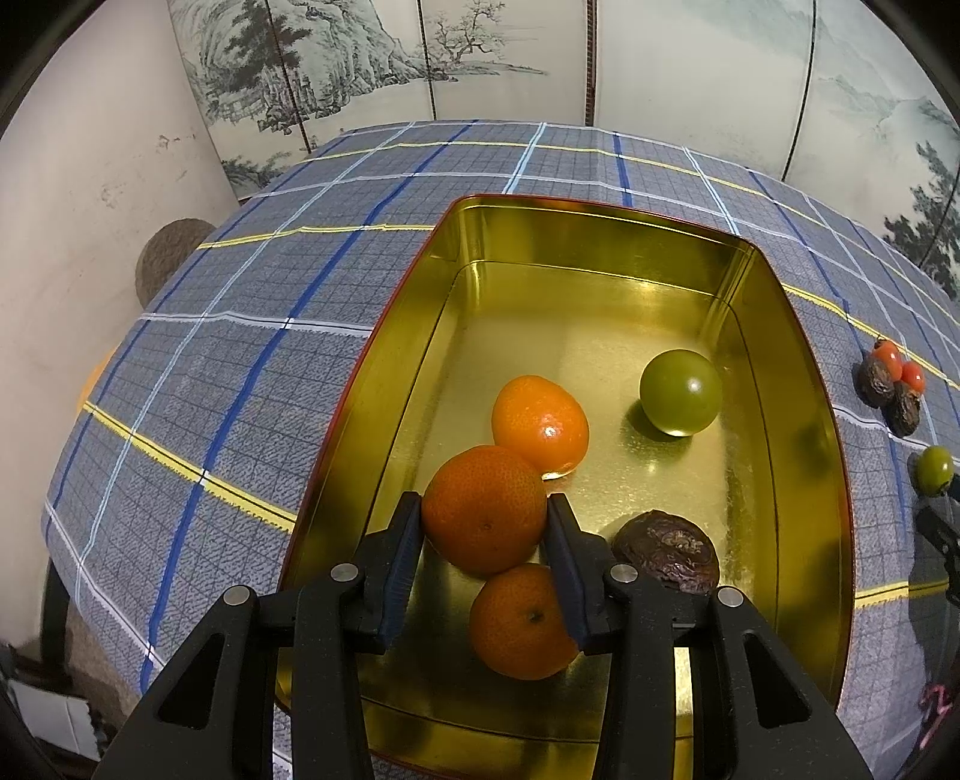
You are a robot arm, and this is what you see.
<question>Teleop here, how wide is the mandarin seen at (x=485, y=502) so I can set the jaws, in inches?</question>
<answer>Roughly 1.5 in</answer>
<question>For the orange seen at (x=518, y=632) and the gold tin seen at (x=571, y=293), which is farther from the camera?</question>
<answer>The gold tin</answer>
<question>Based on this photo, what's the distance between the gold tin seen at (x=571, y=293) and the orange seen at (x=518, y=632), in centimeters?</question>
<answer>Roughly 17.1 cm</answer>
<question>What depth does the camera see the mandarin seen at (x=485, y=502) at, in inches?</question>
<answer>Roughly 4.1 in</answer>
